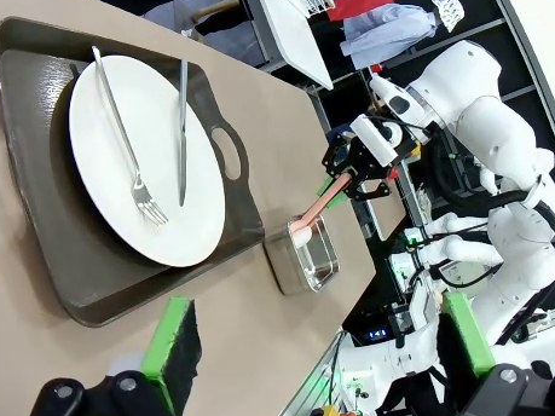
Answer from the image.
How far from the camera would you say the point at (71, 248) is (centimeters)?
36.4cm
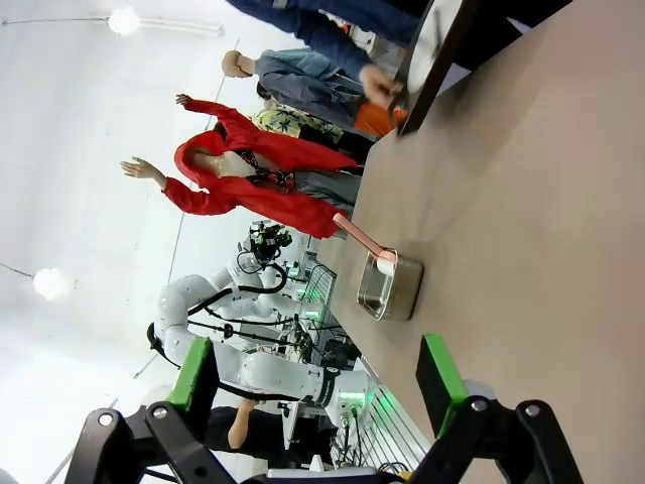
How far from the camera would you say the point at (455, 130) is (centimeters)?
61.7cm
